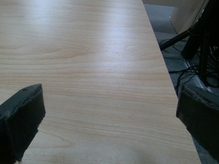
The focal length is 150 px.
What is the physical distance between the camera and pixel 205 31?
86.8cm

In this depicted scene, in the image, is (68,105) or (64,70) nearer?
(68,105)

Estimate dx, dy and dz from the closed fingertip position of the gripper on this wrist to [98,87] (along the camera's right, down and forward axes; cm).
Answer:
(-1.2, 0.0, 5.0)

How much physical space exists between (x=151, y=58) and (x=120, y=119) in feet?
0.374

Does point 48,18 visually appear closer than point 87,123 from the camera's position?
No

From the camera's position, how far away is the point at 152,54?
22.2 cm

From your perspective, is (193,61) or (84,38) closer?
(84,38)

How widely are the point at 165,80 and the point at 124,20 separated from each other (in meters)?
0.176

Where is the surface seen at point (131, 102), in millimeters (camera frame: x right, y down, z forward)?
(22, 21, 153)

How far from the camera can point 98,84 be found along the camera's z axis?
0.165m

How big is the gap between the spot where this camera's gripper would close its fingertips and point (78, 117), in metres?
0.044

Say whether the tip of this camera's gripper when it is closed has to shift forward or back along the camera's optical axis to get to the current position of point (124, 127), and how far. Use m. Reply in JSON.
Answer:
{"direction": "forward", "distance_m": 0.020}

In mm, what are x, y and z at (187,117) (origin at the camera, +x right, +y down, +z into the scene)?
(44, 21, 88)

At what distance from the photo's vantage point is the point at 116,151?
0.117 m

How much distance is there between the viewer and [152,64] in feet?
0.669

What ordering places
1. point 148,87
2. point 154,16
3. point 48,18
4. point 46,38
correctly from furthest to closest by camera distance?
1. point 154,16
2. point 48,18
3. point 46,38
4. point 148,87

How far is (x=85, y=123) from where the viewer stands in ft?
0.428

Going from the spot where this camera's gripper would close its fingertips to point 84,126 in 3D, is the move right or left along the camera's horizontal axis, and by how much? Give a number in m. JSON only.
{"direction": "left", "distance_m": 0.022}

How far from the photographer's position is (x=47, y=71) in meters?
0.172

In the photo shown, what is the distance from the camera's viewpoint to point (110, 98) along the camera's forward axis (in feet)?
0.504

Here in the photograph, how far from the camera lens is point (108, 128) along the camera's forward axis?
129 millimetres

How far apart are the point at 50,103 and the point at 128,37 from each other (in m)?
0.173

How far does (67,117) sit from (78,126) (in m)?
0.013

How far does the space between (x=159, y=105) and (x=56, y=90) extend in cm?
10.8

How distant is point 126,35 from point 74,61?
0.364 feet

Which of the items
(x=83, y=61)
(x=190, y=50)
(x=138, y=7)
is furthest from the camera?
(x=190, y=50)

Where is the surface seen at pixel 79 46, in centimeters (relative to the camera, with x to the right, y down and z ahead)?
(-4.5, -5.2, 21.6)
